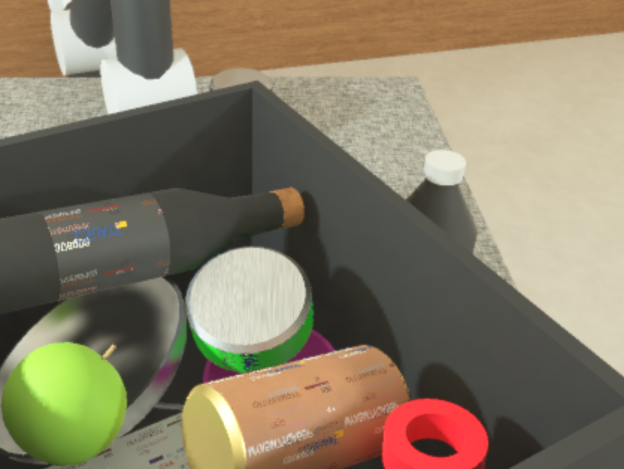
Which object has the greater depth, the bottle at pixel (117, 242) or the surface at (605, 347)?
surface at (605, 347)
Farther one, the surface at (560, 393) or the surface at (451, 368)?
surface at (451, 368)
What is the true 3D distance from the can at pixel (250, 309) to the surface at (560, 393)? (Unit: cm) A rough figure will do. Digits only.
19
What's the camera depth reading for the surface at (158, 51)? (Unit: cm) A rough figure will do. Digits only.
79
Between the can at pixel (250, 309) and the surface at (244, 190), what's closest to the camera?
can at pixel (250, 309)
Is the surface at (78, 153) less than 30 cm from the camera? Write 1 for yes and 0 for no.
0
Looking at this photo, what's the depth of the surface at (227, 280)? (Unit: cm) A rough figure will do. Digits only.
51
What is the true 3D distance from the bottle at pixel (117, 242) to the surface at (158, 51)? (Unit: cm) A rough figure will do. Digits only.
37
